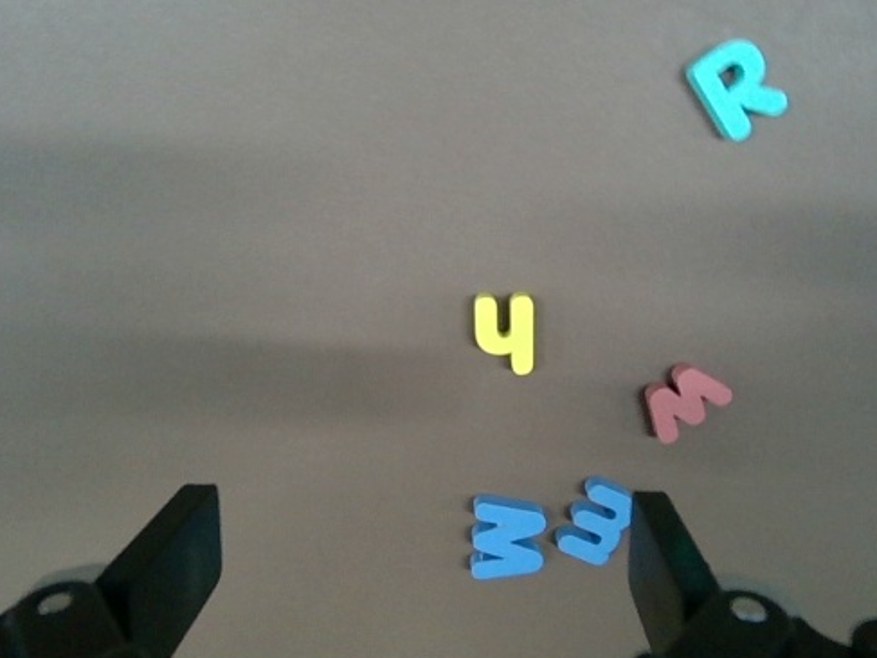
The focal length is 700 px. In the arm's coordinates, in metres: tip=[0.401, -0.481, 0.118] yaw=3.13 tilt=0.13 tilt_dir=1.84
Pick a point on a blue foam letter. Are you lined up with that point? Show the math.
Blue foam letter: pixel (726, 100)
Spot straight below the gripper: (433, 344)
Gap right in the image ~ 0.113 m
Gap up in the image ~ 0.097 m
Image right, in the arm's axes = (cos(yaw), sin(yaw)) = (cos(3.13), sin(3.13)) = (-1.000, 0.012)
Image up, in the arm's axes = (-sin(yaw), cos(yaw)) = (-0.012, -1.000)
Move = gap right * image right + gap up * image up = 0.113 * (-1.000, 0.012) + 0.097 * (-0.012, -1.000) = (-0.114, -0.096) m
Goal = tip + move = (0.401, -0.481) + (-0.114, -0.096) = (0.287, -0.577) m
Length of the move = sqrt((-0.114)**2 + (-0.096)**2) = 0.149 m
Lined up (within 0.02 m)? 0.149 >= 0.02, so no
